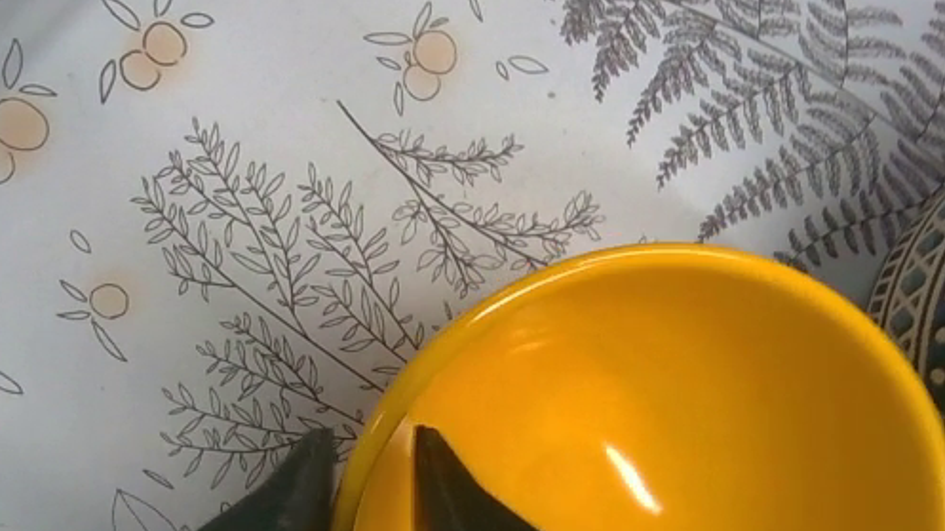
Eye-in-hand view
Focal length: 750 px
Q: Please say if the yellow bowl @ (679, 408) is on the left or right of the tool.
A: That's right.
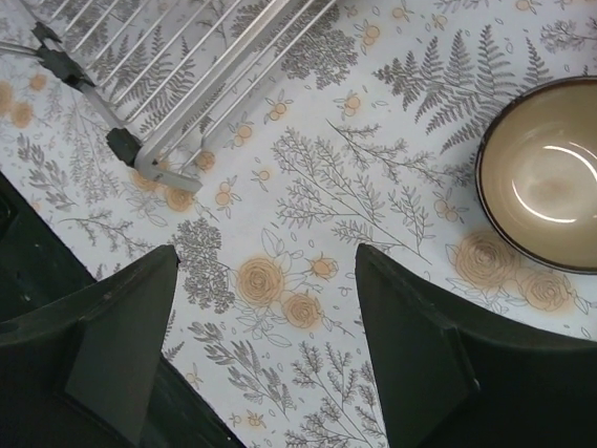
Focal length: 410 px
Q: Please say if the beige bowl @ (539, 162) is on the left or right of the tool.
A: That's right.
